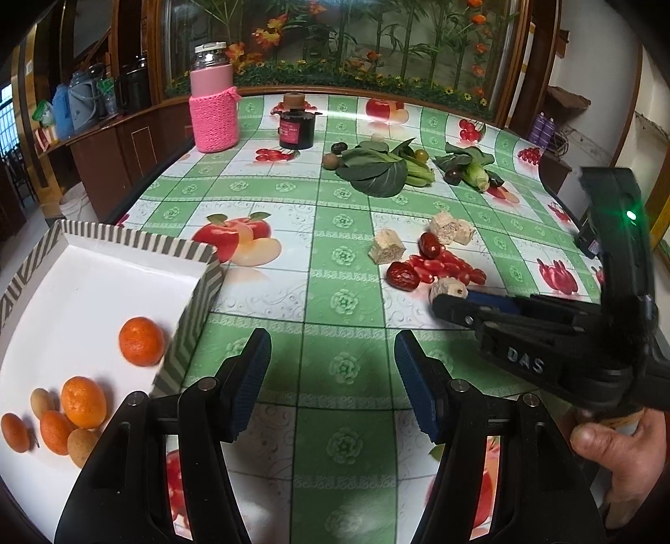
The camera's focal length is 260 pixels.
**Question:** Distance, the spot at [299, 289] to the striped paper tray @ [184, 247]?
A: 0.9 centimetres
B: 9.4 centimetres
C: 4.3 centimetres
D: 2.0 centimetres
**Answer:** B: 9.4 centimetres

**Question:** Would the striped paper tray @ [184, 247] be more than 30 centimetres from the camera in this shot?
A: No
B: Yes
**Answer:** A: No

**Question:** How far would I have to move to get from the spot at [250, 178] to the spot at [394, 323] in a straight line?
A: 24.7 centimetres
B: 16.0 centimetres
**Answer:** A: 24.7 centimetres

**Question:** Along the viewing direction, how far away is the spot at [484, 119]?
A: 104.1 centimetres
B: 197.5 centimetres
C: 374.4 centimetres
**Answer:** A: 104.1 centimetres

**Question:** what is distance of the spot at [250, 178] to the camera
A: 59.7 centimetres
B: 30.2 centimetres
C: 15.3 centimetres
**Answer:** B: 30.2 centimetres

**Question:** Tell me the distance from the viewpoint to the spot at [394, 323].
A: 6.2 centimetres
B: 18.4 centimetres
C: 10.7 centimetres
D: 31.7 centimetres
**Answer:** B: 18.4 centimetres

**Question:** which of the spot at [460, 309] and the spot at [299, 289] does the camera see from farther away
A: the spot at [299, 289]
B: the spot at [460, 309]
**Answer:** A: the spot at [299, 289]

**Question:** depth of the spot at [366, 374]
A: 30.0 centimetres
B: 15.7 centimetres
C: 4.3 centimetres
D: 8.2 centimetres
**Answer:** B: 15.7 centimetres

